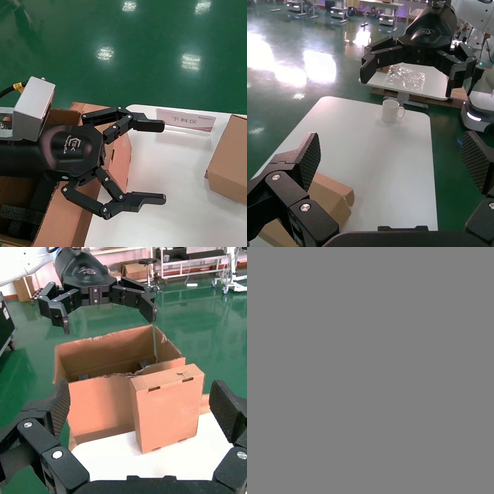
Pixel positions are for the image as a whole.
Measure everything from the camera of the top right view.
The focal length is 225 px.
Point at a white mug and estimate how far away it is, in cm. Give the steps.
Location: (390, 110)
Edge pixels: (393, 100), (393, 122)
Apparent size = 122 − 100 = 22 px
True size ≈ 8.4 cm
Distance from the camera = focal length × true size / apparent size = 225 × 8.4 / 22 = 85.9 cm
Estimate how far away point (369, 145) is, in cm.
77.2
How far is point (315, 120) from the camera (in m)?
0.865
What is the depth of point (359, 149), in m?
0.750
